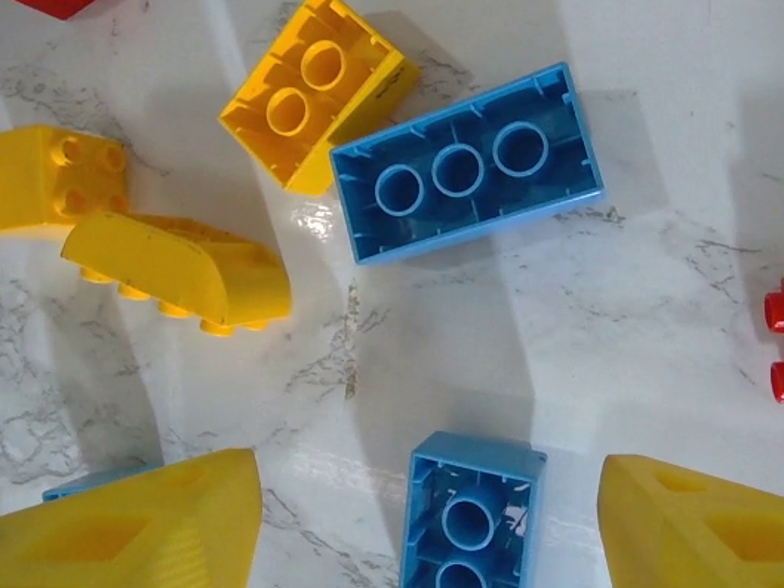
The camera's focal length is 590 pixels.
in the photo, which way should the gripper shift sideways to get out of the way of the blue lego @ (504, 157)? left
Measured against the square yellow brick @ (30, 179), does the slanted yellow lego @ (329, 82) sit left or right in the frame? right
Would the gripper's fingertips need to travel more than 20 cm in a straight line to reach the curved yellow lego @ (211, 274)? no
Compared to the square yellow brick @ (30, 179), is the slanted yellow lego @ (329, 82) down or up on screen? up
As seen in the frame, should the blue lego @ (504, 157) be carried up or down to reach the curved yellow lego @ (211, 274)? down
